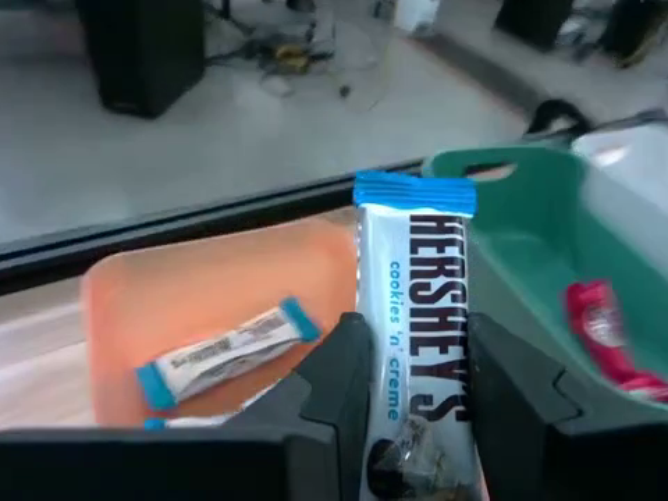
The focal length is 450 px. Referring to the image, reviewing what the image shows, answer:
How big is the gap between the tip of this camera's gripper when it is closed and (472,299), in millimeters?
159

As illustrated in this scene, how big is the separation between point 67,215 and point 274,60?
5.567ft

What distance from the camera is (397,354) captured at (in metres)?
0.091

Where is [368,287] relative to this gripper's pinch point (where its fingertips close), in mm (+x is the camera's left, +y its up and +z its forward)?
(12, 12, -10)

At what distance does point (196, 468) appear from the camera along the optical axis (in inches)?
1.45

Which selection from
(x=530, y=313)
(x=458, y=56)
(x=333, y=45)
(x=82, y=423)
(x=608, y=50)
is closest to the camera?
(x=530, y=313)

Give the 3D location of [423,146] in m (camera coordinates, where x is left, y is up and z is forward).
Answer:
(-0.461, 0.526, 2.268)

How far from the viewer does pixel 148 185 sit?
178.0 centimetres

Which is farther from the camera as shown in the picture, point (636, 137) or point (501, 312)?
point (636, 137)

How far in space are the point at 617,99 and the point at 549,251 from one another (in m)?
3.490

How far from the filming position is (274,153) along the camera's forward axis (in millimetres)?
2059

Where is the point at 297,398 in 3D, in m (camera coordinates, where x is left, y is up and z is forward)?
(0.005, -0.022, 0.066)

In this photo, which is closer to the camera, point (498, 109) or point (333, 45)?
point (498, 109)

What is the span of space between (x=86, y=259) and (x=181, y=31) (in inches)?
88.28

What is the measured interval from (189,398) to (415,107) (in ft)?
8.500

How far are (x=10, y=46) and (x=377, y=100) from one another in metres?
1.964

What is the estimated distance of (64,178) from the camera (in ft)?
5.775

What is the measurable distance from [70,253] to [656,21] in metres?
4.633

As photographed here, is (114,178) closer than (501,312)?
No

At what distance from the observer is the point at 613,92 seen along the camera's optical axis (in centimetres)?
320.5

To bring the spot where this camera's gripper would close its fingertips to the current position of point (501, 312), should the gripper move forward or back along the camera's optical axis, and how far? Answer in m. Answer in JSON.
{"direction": "forward", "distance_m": 0.119}

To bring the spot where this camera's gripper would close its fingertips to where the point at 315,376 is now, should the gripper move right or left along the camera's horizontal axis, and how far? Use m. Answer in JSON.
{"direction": "left", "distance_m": 0.022}

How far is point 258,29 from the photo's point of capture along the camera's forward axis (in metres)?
3.019

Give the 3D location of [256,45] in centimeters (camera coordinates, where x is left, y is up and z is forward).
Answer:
(47.2, 127.6, 285.5)

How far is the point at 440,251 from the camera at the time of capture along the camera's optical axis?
99mm

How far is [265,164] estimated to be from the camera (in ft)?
6.506

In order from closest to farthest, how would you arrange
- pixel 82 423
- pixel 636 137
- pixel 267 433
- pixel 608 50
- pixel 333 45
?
pixel 267 433, pixel 82 423, pixel 636 137, pixel 333 45, pixel 608 50
